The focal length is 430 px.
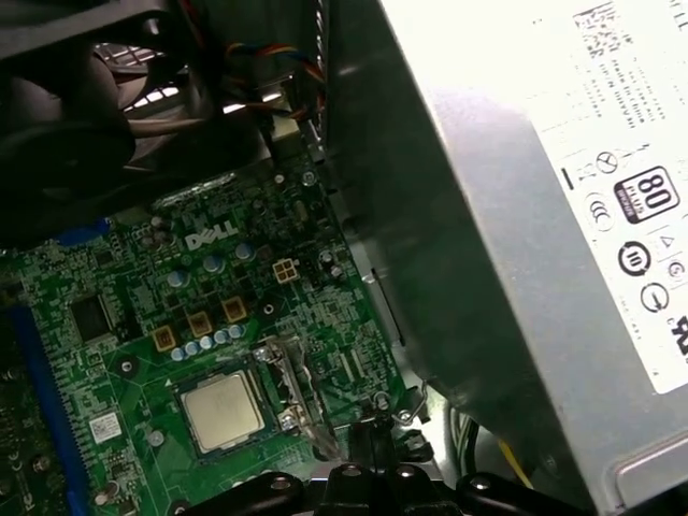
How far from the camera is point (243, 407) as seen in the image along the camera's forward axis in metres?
0.206

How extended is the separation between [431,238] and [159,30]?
0.255 ft

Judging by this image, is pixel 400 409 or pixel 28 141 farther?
pixel 400 409

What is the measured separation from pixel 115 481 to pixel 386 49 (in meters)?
0.224

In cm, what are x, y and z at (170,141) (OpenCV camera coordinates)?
(-6.5, -4.6, 16.0)

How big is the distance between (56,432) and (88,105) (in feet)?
0.528

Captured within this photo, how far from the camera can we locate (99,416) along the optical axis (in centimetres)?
20.8

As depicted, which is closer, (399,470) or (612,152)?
(612,152)

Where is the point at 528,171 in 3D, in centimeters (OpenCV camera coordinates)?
(3.6, -1.8, 8.3)

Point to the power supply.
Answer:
(538, 215)

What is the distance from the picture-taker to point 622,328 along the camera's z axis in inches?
3.17

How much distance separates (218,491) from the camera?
8.19 inches

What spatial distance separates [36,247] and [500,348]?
224 millimetres

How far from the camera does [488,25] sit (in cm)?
8.5

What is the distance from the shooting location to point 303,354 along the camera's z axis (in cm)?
21.6

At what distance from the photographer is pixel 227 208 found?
221mm

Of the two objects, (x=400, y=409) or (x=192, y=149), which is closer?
(x=192, y=149)

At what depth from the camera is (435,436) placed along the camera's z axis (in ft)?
0.736
